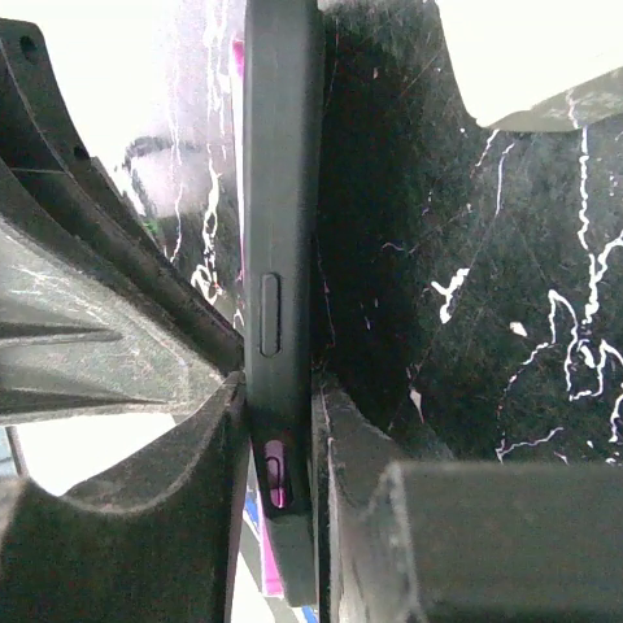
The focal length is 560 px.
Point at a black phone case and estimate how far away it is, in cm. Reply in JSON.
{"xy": [277, 195], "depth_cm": 10.3}
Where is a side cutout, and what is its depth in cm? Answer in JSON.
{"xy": [275, 474], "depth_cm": 12.7}
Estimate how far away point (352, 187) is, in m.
0.151
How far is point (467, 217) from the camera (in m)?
0.119
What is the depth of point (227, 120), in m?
0.206
